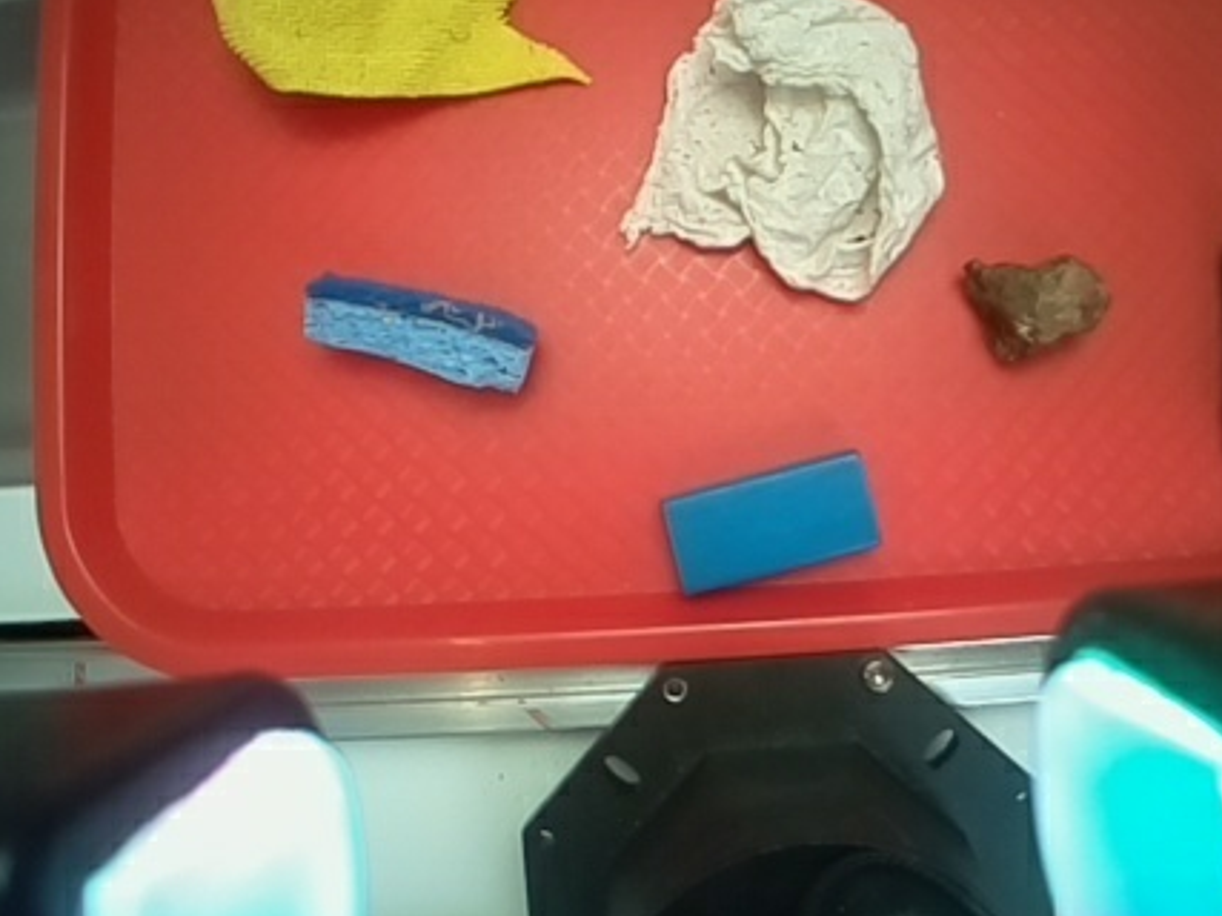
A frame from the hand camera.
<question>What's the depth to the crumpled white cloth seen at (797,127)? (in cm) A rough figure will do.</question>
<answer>28 cm</answer>
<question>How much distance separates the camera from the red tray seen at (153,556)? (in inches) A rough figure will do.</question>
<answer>11 in</answer>
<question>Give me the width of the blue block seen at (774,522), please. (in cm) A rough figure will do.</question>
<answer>3 cm</answer>
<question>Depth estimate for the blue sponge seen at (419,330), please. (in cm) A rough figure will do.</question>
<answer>26 cm</answer>
